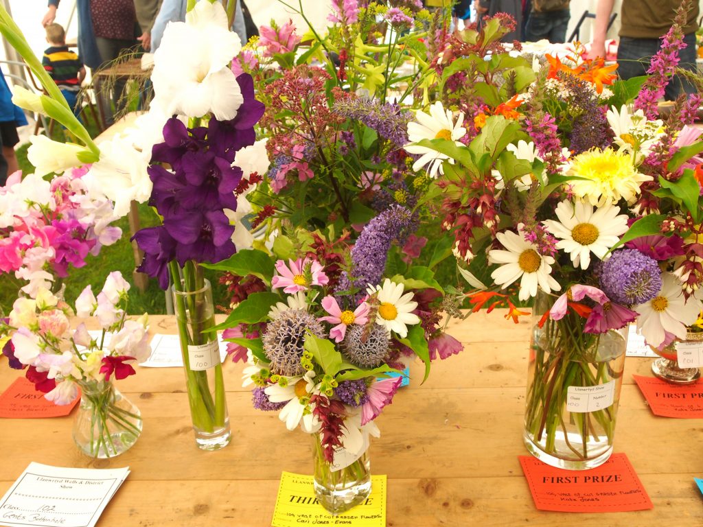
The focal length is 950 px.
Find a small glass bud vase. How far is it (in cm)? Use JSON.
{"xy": [202, 365], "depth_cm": 106.4}
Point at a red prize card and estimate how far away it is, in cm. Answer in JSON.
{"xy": [586, 488], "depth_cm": 106.2}
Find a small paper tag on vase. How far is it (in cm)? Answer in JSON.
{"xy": [590, 398], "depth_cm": 101.8}
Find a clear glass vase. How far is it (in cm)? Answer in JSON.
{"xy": [572, 390], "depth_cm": 101.8}
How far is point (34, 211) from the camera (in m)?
1.093
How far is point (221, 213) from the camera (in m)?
0.905
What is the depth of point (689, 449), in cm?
111.7
